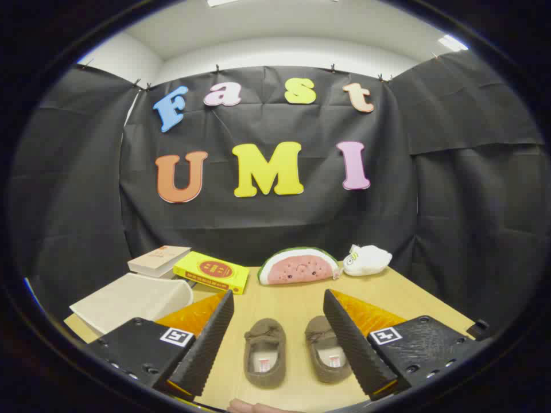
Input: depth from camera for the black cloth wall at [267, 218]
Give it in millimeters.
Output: About 946 millimeters from the camera.
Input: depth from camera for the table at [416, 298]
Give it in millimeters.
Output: About 370 millimeters from the camera.
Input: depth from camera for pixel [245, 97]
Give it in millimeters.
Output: About 947 millimeters from the camera.
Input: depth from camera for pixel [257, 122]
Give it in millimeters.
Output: About 947 millimeters from the camera.
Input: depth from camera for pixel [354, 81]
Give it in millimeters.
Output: About 939 millimeters from the camera.
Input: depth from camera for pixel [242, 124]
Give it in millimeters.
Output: About 945 millimeters from the camera.
